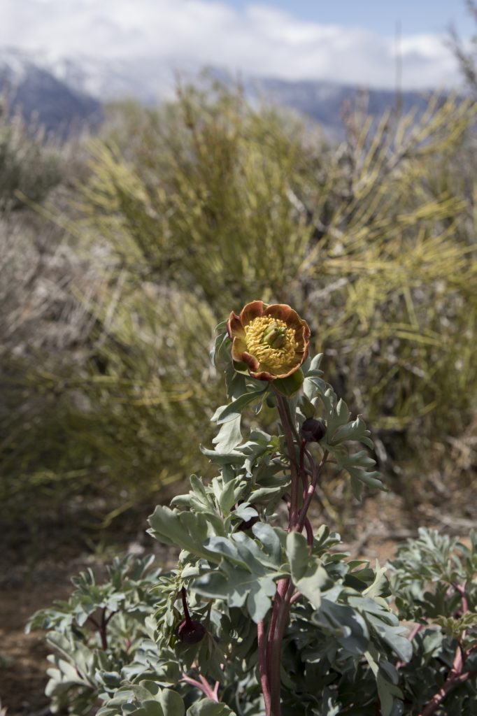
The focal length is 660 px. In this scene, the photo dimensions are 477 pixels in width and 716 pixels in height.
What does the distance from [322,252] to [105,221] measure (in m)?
1.25

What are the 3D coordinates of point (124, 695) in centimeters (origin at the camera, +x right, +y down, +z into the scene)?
(-16, 47, 92)

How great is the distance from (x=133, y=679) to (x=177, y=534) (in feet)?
1.35

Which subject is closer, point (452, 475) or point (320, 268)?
point (320, 268)

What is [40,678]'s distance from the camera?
89.7 inches

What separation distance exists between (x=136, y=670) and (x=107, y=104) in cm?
2753

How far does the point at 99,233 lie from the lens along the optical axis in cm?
433

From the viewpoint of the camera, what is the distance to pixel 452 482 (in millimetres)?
3973

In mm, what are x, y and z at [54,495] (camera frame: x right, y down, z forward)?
(-1081, 809, 3906)

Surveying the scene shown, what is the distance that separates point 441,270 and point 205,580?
8.82ft

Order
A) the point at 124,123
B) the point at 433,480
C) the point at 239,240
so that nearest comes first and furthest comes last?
1. the point at 239,240
2. the point at 433,480
3. the point at 124,123

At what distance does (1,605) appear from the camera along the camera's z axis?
3.04 metres

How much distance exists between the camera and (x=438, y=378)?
3.79 meters

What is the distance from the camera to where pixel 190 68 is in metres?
5.01

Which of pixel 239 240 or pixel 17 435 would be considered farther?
pixel 17 435

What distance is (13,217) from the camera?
5.55 metres

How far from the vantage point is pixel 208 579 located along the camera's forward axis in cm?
72

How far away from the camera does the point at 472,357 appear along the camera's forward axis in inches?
144

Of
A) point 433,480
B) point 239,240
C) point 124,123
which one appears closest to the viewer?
point 239,240

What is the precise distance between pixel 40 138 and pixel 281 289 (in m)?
4.02

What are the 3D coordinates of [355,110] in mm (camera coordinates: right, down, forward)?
(654, -1381, 3707)

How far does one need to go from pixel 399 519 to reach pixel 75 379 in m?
1.93

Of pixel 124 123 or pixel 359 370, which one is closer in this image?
pixel 359 370
